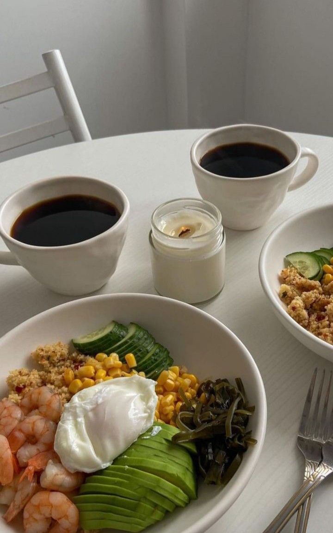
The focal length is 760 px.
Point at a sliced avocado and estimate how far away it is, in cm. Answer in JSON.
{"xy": [124, 490], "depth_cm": 50.4}
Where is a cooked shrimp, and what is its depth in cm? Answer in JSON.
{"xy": [31, 438], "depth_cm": 53.7}
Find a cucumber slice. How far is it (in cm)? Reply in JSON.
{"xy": [100, 338], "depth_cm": 60.0}
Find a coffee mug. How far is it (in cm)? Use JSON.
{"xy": [250, 190], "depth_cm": 67.6}
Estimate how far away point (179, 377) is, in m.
0.59
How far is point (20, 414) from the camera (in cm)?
54.6
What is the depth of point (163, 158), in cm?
85.4
